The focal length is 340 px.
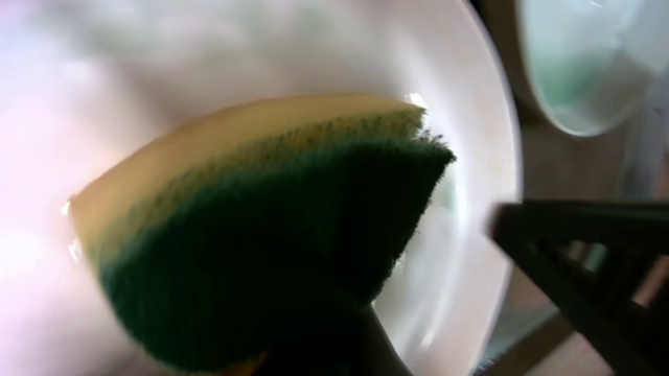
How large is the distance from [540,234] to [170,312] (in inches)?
4.38

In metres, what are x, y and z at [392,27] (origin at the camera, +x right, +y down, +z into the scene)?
(0.017, -0.047, 0.098)

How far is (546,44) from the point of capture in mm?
149

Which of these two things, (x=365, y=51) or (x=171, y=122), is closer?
(x=171, y=122)

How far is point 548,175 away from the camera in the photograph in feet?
0.59

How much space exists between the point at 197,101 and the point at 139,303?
48mm

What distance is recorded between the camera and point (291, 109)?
8.5 cm

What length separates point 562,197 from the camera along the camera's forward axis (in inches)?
7.71

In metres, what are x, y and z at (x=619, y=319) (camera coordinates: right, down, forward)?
(0.081, 0.037, 0.096)

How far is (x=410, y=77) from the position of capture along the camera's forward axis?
108 mm

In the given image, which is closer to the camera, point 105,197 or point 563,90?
point 105,197

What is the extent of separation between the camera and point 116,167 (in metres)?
0.07

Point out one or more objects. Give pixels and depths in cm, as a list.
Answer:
- sponge [261, 209]: 7.8 cm

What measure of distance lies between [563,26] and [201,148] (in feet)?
0.56

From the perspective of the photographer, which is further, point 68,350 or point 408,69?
point 408,69

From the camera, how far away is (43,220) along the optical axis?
6.6cm

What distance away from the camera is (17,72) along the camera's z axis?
0.06m

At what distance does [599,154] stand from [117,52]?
0.25 meters
